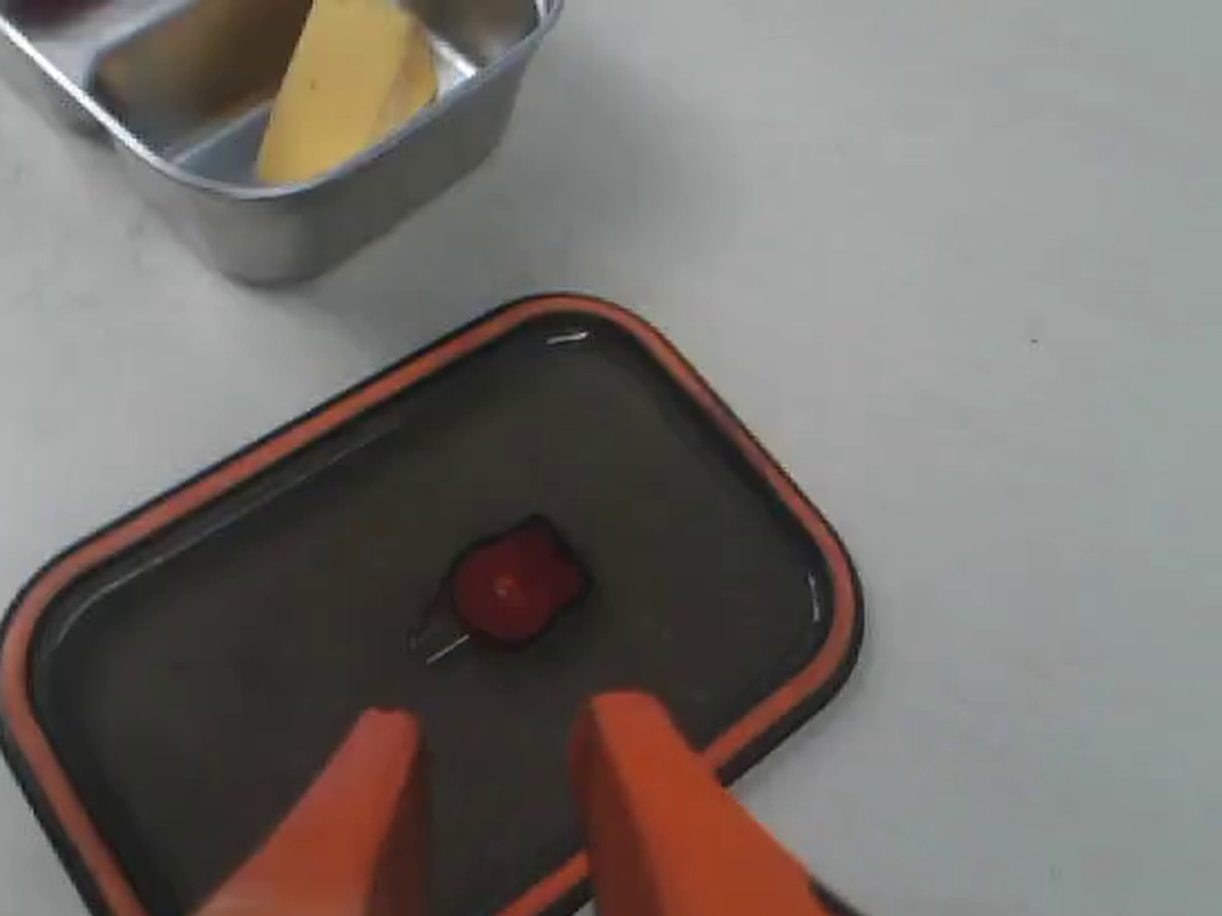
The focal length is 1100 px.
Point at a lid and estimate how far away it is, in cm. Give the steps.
Pixel: (530, 523)
Opposite edges: (79, 884), (781, 469)
Apparent span = √((781 - 79)² + (884 - 469)²) = 815 px
Physical span ≈ 22.2 cm
Distance from the camera = focal length · physical span / apparent span = 1100 · 22.2 / 815 = 30.0 cm
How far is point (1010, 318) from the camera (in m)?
0.385
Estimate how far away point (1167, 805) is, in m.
0.320
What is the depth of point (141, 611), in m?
0.301
